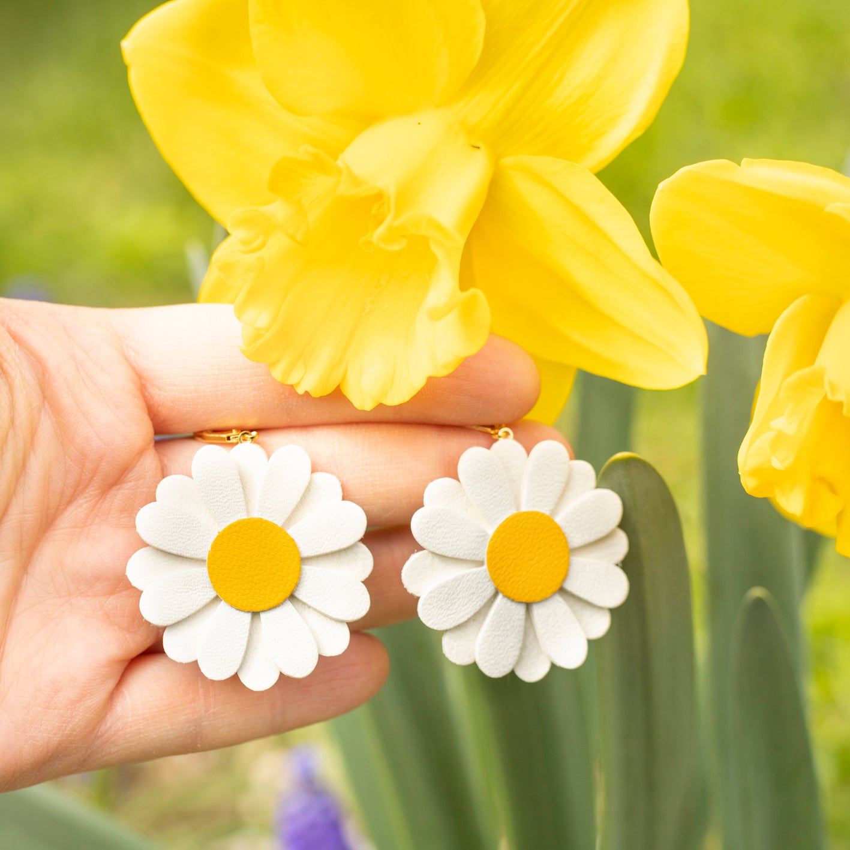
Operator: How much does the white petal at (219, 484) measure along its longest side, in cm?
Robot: Estimated 1.4 cm.
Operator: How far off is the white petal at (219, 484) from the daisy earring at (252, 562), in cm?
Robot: That's roughly 1.4 cm.
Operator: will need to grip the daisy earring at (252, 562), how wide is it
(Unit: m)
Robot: Close to 0.045 m.
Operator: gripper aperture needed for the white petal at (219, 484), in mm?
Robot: My estimate is 7 mm.
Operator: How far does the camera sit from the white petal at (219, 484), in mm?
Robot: I'd say 236 mm.
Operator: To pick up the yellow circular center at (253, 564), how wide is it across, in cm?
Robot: About 1.6 cm across.
